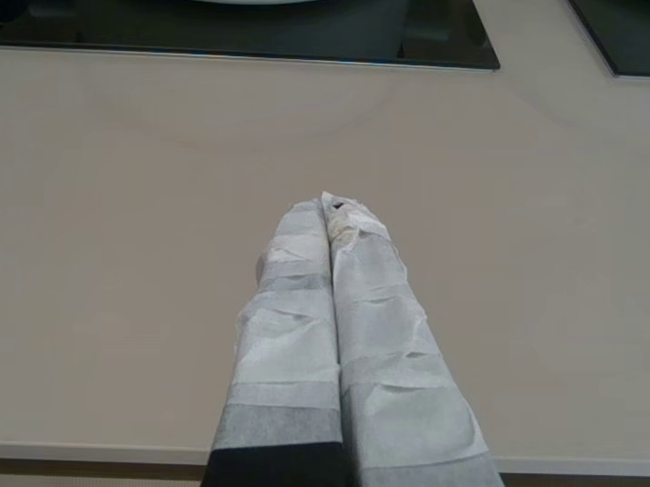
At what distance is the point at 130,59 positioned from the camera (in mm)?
367

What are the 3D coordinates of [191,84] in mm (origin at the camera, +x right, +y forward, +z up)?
(-84, 357, 99)

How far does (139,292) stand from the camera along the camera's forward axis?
0.857 feet

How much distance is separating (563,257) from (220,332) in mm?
174

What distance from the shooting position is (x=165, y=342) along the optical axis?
0.807ft

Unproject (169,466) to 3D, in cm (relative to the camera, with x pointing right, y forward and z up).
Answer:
(-5.9, 21.5, -8.4)

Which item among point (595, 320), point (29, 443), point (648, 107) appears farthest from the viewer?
point (648, 107)

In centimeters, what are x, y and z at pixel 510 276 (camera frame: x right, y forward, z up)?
(8.9, 29.0, -1.6)

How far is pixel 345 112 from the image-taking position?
0.356 meters

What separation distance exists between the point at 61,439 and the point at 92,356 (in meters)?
0.036

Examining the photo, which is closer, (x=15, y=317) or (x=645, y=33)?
(x=15, y=317)

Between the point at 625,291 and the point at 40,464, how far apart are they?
0.888 feet

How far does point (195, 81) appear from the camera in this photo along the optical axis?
360 millimetres

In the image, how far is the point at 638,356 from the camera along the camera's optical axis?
0.880 feet

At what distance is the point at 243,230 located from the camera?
0.952 feet

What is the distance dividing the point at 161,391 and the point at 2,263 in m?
0.103

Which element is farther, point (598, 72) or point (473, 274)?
point (598, 72)

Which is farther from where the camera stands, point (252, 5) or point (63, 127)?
point (252, 5)

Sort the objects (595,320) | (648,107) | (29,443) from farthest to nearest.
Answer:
(648,107) > (595,320) > (29,443)

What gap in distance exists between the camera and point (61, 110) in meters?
0.332

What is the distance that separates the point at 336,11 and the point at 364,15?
0.020 m

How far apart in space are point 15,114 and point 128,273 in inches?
5.50

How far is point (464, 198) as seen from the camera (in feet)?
1.050
